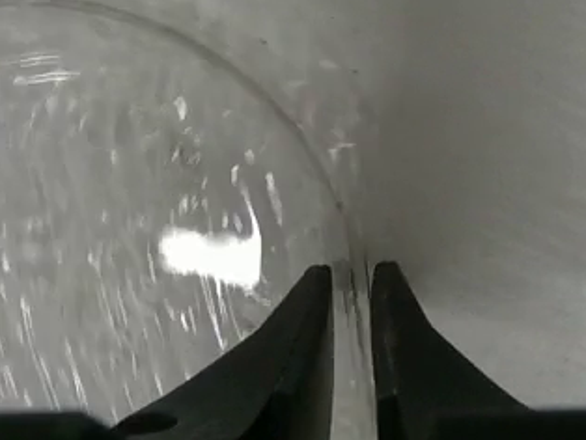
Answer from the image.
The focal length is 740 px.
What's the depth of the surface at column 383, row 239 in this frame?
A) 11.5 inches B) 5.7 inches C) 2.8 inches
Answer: B
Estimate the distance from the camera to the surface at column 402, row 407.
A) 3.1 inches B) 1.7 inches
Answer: A
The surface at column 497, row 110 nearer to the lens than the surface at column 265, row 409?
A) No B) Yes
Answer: A
